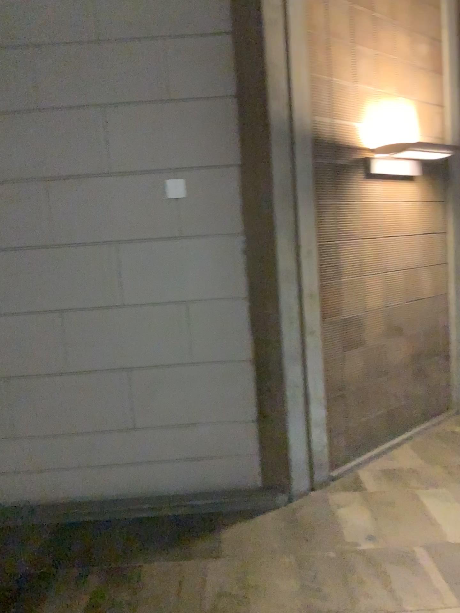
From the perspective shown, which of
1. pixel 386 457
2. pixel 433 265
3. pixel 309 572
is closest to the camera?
pixel 309 572

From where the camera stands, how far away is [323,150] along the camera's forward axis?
3260 mm

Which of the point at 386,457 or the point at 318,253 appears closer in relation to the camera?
the point at 318,253

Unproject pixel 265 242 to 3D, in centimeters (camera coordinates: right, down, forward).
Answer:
(22, -34, 301)

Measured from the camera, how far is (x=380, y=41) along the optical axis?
363 centimetres

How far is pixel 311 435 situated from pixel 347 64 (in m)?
2.46

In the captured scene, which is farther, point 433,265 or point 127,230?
point 433,265

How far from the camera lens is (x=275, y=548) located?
2623 mm

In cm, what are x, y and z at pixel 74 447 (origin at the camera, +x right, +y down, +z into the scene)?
(-99, 95, 327)

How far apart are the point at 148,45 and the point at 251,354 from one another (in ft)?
6.41

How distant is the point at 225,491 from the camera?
3219 millimetres

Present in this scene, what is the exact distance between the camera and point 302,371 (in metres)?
3.17

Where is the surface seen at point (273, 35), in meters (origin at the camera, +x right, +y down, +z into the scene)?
(0.25, -1.52, 2.94)

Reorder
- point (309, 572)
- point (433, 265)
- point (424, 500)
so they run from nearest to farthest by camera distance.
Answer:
point (309, 572) → point (424, 500) → point (433, 265)

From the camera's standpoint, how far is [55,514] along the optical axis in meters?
3.06

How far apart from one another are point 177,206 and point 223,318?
75cm

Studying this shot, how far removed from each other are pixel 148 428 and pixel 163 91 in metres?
2.09

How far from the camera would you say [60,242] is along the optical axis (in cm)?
313

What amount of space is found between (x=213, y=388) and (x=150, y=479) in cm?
72

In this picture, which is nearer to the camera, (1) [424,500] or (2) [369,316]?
(1) [424,500]

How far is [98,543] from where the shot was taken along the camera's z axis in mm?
2775

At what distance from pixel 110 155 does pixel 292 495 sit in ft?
7.71

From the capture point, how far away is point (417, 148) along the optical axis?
3738 millimetres
